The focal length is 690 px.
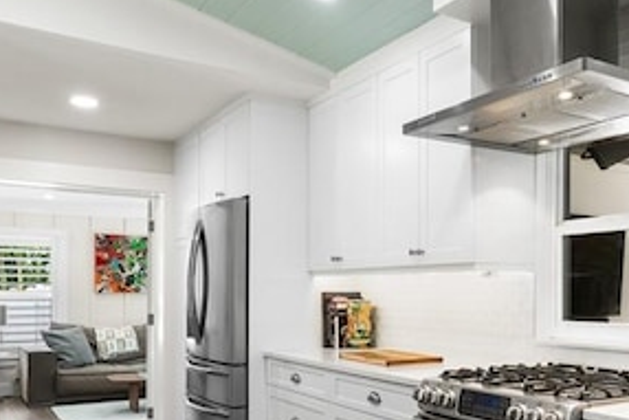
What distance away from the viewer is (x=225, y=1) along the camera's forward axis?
12.2 ft

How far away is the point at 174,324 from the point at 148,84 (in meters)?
1.97

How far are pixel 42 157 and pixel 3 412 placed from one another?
136 inches

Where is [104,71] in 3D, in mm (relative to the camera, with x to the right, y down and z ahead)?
(-1085, -716, 4059)

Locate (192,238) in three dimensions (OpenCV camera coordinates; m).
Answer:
(-0.79, 0.21, 4.87)

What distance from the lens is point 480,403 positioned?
7.15ft

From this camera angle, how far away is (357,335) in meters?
4.18

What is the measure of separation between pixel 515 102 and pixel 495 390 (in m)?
0.98

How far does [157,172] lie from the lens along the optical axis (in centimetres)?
577

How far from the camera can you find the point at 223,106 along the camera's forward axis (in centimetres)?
471

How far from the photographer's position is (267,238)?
4.26m

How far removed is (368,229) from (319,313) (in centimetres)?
95

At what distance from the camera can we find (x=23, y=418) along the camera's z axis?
708 cm

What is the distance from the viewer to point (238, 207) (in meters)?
4.30

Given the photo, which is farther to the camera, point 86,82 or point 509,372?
point 86,82

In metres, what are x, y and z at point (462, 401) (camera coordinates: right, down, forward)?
(0.51, 0.66, 2.26)

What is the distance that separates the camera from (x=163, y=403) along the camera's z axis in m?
5.48

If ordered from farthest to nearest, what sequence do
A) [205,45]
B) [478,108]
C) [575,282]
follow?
1. [205,45]
2. [575,282]
3. [478,108]

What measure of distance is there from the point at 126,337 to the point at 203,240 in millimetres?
4540

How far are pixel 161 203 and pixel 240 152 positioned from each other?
157 centimetres

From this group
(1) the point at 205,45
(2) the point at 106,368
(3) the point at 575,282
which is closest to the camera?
(3) the point at 575,282

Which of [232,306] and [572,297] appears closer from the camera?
[572,297]

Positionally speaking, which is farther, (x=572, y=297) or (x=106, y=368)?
(x=106, y=368)
